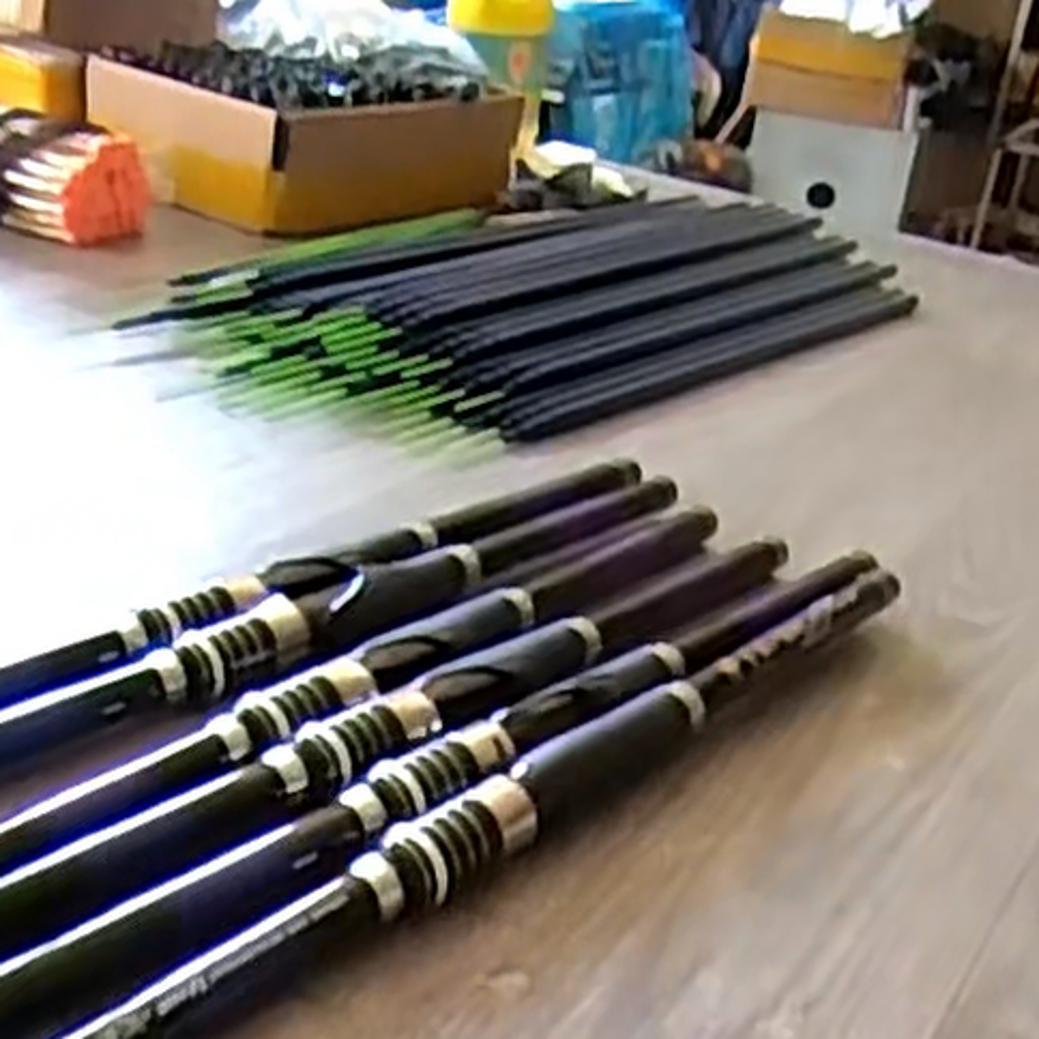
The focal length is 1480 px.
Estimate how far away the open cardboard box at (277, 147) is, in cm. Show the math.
Endpoints: (87, 117), (510, 159)
True span: about 41.7 cm
Span in the image = sqrt((510 - 87)^2 + (159 - 117)^2) = 425 px
Depth = focal length * true span / span in the image = 1480 * 41.7 / 425 = 145.2 cm
